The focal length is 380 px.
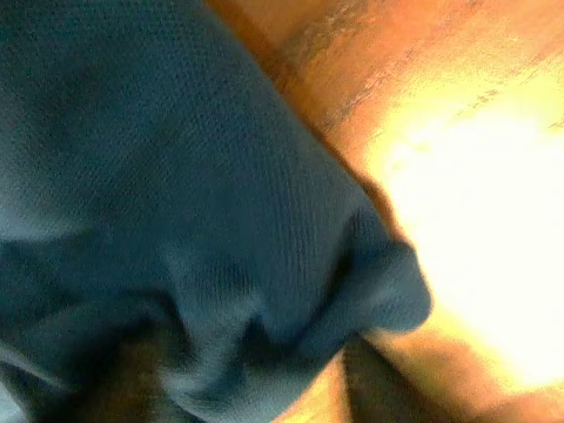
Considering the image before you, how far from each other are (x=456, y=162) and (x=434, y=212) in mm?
13

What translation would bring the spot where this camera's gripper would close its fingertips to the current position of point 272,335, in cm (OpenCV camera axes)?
(0.6, -0.3, 0.3)

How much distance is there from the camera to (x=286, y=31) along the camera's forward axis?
0.081 metres

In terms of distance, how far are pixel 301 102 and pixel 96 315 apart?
0.081m

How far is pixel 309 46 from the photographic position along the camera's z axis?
0.082m

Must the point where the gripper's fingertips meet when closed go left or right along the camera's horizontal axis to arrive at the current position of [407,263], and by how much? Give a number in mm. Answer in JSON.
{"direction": "right", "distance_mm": 40}

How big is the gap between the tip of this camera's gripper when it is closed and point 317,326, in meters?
0.019

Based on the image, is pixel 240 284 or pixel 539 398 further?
pixel 539 398

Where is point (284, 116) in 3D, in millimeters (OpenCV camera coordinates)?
(0, -20, 82)

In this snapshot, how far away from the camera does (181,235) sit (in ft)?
0.305

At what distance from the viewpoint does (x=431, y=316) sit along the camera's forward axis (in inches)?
4.53

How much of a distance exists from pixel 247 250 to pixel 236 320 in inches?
0.75

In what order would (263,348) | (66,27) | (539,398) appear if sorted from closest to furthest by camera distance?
(66,27) → (263,348) → (539,398)

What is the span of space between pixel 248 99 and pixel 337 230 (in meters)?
0.036

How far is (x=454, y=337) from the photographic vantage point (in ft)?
0.389

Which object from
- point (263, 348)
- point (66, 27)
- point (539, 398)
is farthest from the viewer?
point (539, 398)

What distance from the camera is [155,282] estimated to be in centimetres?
9.9

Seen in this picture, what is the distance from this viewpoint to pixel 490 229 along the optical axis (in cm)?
10.0

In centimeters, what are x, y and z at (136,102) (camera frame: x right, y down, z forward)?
(-3.2, -2.4, 8.1)

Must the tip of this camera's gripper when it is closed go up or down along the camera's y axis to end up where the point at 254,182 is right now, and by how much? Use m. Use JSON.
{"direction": "up", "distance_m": 0.041}

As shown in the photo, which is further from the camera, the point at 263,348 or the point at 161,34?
the point at 263,348

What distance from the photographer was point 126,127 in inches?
3.28

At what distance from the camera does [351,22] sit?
0.262ft

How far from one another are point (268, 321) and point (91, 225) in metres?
0.052

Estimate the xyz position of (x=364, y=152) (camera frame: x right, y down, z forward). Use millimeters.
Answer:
(19, -14, 93)

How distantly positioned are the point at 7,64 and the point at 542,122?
0.379 feet

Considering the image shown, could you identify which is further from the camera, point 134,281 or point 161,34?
point 134,281
